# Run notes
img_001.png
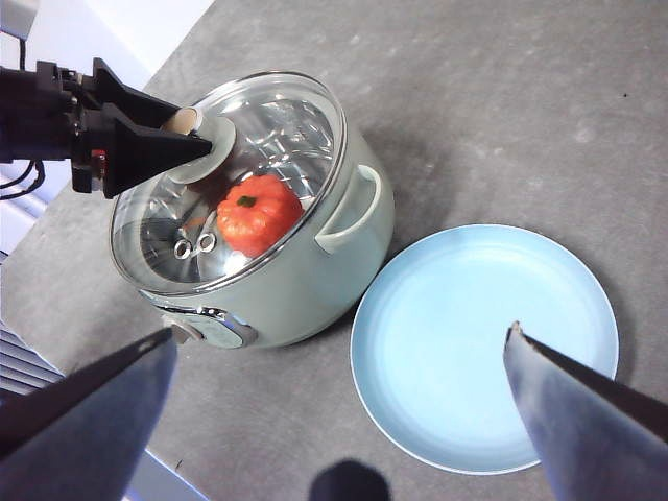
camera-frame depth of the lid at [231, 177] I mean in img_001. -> 49.7 cm
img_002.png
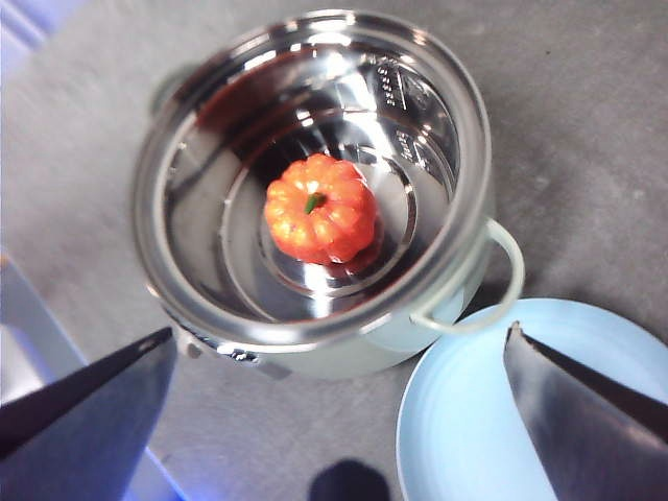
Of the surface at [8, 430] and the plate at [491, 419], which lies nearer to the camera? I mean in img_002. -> the surface at [8, 430]
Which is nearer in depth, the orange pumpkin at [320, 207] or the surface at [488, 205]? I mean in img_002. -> the surface at [488, 205]
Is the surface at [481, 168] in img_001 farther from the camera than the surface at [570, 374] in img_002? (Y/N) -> Y
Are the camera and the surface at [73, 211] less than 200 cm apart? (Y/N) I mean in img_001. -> Y
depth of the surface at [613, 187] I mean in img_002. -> 36.8 cm
